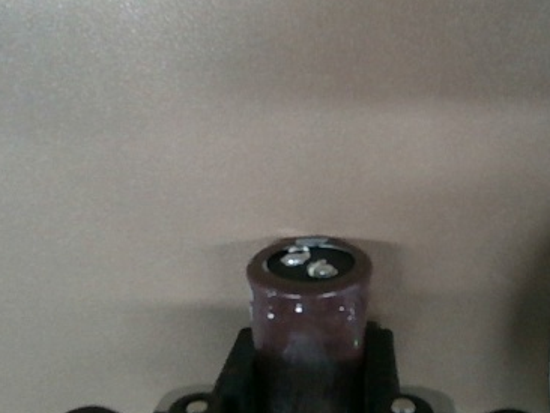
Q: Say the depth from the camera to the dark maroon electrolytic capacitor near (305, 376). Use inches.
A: approximately 5.4 inches
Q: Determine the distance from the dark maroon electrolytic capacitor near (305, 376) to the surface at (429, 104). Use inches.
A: approximately 2.8 inches
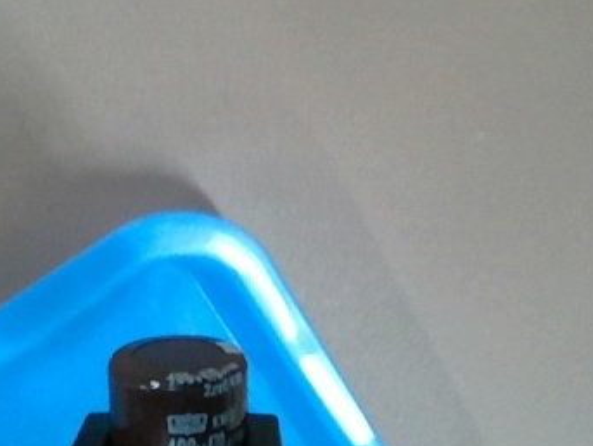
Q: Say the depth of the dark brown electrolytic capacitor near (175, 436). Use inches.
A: approximately 5.0 inches
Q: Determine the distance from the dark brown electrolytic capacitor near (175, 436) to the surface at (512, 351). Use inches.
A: approximately 8.1 inches
